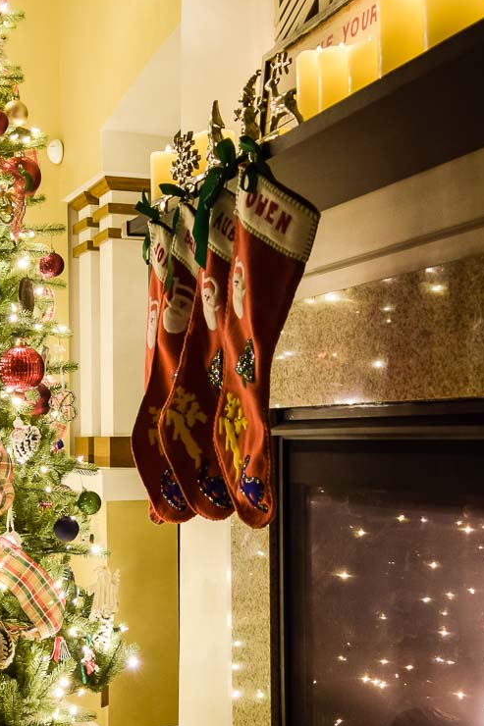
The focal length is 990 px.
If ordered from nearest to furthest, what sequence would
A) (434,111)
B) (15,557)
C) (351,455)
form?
(434,111)
(351,455)
(15,557)

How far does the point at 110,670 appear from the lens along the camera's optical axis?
268cm

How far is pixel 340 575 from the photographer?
1.90 m

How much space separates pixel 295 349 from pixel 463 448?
0.57 m

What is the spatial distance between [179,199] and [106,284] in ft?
6.59

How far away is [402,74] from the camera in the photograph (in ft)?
4.05

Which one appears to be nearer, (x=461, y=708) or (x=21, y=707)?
(x=461, y=708)

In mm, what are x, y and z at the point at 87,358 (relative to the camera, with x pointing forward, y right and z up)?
(4312, -681, 20)

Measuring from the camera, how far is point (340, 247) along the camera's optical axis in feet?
6.17

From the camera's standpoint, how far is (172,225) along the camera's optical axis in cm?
216

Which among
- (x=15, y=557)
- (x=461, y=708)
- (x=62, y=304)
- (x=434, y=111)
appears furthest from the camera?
(x=62, y=304)

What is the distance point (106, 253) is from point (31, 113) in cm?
100

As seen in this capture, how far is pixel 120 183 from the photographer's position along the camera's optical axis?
403 cm

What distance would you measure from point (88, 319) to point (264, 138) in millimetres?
2508

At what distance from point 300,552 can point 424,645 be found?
44cm

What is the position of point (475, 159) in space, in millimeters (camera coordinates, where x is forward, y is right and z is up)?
(1521, 354, 310)

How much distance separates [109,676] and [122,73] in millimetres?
2206

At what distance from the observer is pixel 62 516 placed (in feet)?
8.41

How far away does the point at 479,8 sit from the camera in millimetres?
1382

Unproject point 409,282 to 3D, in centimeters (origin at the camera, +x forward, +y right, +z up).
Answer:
(167, 28, 14)

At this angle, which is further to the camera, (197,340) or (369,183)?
(197,340)

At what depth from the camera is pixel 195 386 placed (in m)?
2.03

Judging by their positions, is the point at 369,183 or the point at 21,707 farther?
the point at 21,707
